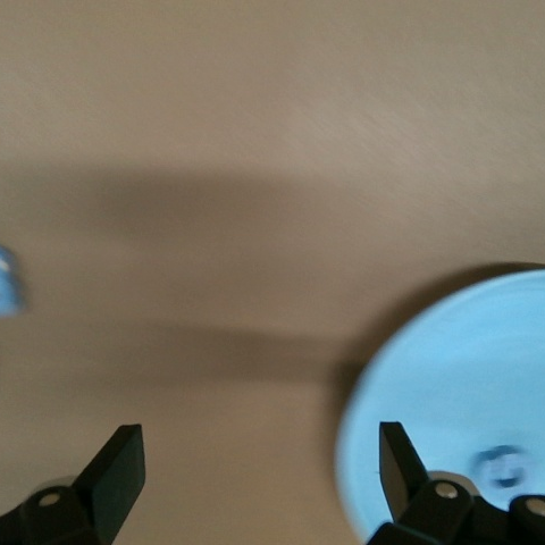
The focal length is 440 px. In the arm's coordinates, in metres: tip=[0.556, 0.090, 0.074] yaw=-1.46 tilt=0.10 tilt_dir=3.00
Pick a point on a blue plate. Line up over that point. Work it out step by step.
Blue plate: at (516, 385)
Where the gripper would land: (272, 353)
Error right in the picture ≈ 0.133 m
Error up in the picture ≈ -0.018 m
Picture right, in the arm's axes = (cos(yaw), sin(yaw)) = (cos(-1.46), sin(-1.46)) = (0.111, -0.994)
Picture up, in the arm's axes = (-sin(yaw), cos(yaw)) = (0.994, 0.111)
Move = error right · picture right + error up · picture up = 0.133 · (0.111, -0.994) + (-0.018) · (0.994, 0.111) = (-0.003, -0.134) m
New position = tip + move = (0.556, 0.090) + (-0.003, -0.134) = (0.553, -0.044) m
Length of the move = √((-0.003)² + (-0.134)²) = 0.134 m
Lined up already (within 0.02 m)? 0.134 ≥ 0.02, so no
